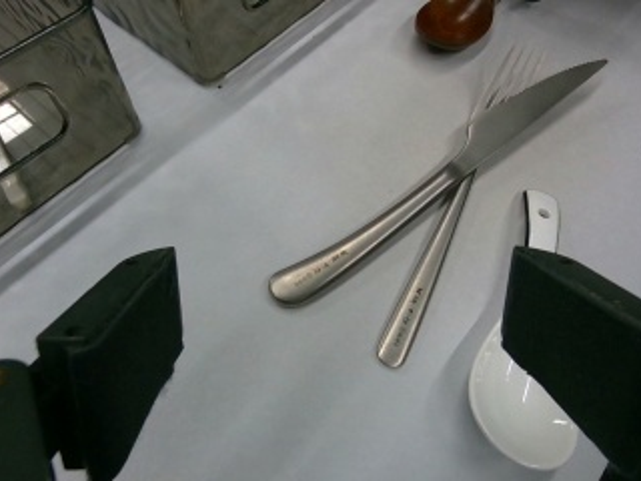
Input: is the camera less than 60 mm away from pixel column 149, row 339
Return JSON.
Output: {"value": false}
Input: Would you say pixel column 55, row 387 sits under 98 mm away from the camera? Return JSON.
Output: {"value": true}
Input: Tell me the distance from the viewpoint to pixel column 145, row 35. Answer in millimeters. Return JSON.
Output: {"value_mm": 251}
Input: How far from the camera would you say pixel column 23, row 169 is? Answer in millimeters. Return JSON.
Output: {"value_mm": 187}
